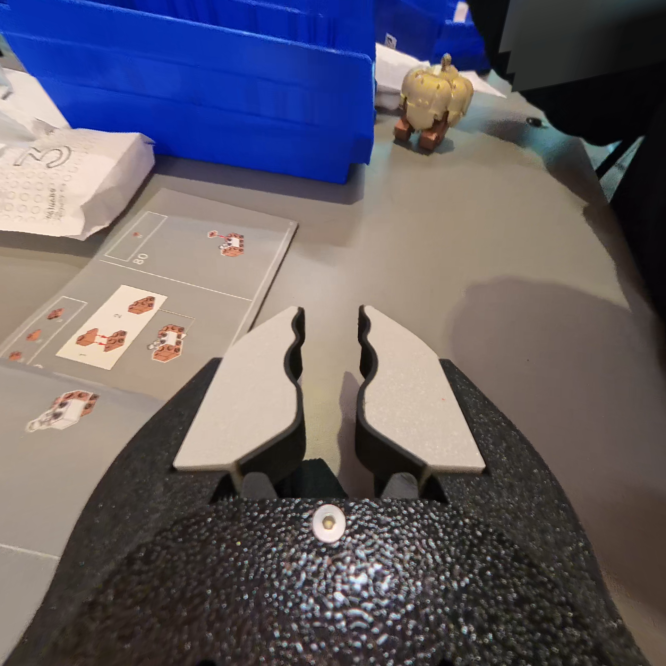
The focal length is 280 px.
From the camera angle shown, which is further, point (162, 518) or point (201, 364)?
point (201, 364)

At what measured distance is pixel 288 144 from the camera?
25.7 centimetres

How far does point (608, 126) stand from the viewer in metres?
0.333

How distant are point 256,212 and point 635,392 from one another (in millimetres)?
326

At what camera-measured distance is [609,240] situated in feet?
0.964

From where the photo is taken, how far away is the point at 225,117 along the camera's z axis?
24.1cm

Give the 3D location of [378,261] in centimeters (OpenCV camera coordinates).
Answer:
(3.9, -6.1, 23.9)

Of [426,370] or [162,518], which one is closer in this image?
[162,518]

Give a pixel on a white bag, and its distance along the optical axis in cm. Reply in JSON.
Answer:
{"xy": [61, 180], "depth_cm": 20.5}

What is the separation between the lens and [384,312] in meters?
0.212

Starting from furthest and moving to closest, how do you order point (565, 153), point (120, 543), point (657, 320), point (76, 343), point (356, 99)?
1. point (565, 153)
2. point (657, 320)
3. point (356, 99)
4. point (76, 343)
5. point (120, 543)

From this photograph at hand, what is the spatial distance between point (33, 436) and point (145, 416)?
0.037 meters

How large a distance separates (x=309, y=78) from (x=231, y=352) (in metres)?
0.230

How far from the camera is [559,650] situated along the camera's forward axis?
0.037 m

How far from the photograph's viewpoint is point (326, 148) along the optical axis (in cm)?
25.6

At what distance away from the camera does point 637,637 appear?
13.0cm

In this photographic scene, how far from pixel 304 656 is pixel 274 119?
307 mm

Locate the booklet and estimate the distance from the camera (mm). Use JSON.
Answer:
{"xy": [173, 288], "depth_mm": 197}

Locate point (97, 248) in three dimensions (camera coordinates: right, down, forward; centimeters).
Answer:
(-17.7, -6.4, 21.1)
